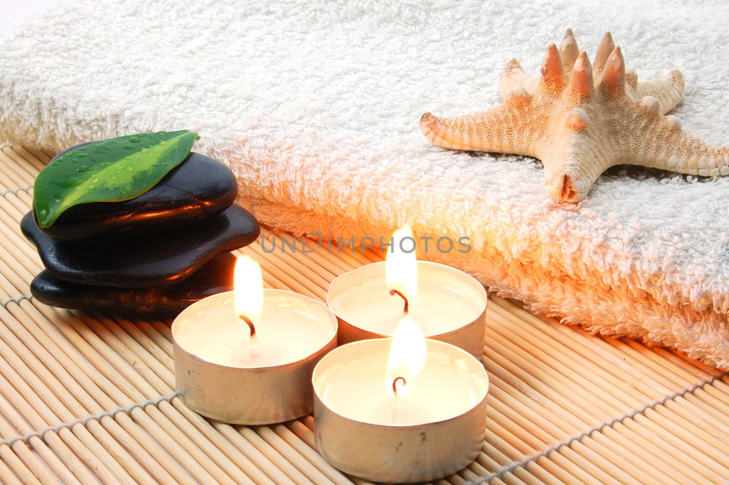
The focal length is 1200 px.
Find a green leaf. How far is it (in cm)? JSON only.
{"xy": [109, 171], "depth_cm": 29.0}
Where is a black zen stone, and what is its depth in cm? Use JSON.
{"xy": [145, 251], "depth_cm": 29.3}
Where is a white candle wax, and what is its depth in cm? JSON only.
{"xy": [375, 392], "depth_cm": 26.0}
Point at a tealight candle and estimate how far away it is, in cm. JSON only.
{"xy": [251, 351], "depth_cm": 27.1}
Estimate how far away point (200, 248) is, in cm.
29.7
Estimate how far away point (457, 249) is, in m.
0.315
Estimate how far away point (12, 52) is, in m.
0.386
